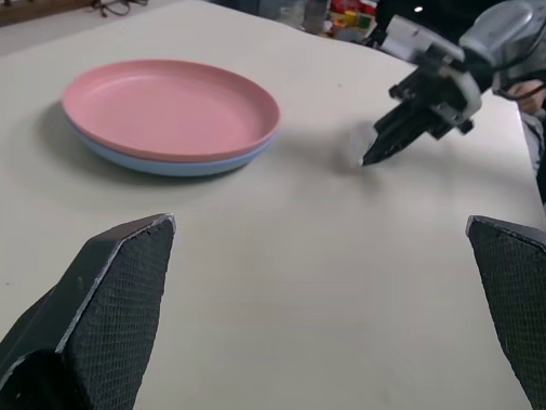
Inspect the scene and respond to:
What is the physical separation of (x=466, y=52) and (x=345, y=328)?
0.28 metres

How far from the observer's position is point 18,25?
53.6 centimetres

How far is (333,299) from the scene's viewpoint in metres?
0.27

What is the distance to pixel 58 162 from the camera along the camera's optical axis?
12.88 inches

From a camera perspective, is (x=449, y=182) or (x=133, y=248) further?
(x=449, y=182)

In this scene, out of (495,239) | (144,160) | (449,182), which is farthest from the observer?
(449,182)

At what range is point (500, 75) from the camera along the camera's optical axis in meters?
0.38

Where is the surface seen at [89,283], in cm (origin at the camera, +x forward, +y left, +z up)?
(6.7, 2.9, -1.2)

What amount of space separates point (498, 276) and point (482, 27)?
36.8cm

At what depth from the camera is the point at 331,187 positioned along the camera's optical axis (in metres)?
0.36

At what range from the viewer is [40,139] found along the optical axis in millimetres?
347

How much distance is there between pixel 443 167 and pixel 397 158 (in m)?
0.05

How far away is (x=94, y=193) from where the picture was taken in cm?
30.7

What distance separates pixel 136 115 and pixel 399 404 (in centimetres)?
31.1

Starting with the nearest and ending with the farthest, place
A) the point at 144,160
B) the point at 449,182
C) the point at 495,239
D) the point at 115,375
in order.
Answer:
the point at 115,375 < the point at 495,239 < the point at 144,160 < the point at 449,182

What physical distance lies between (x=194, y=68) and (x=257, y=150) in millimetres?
154

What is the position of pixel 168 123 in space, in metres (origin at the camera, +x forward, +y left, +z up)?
(0.385, 0.094, 0.074)

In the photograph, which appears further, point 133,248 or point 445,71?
point 445,71

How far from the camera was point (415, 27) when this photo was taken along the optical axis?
330 mm

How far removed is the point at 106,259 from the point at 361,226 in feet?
0.90

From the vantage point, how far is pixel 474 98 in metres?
0.34

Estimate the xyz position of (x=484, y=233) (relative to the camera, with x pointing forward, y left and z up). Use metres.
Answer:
(0.096, -0.048, -0.006)

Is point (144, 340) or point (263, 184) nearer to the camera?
point (144, 340)
